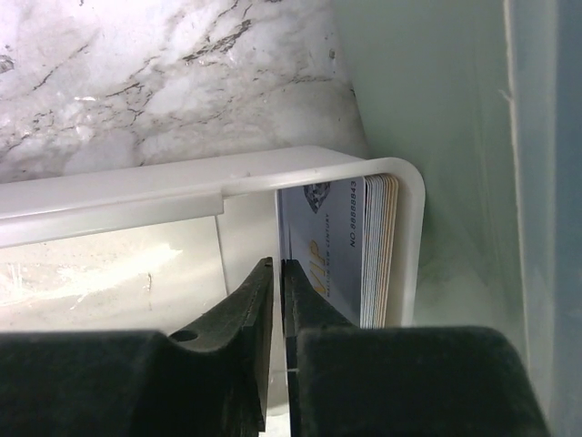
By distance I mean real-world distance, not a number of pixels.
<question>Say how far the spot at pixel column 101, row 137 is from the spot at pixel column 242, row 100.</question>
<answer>Roughly 59 mm in a straight line.</answer>
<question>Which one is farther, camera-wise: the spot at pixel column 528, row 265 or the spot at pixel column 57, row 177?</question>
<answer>It's the spot at pixel column 57, row 177.</answer>
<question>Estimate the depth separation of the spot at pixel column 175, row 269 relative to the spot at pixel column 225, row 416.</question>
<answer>Depth difference is 107 mm.</answer>
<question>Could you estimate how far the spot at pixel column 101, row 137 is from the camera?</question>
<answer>It's roughly 141 mm from the lens.</answer>
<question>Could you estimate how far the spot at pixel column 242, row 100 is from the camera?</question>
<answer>Looks like 151 mm.</answer>
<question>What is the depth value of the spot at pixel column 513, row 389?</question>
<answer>It's 29 mm away.</answer>
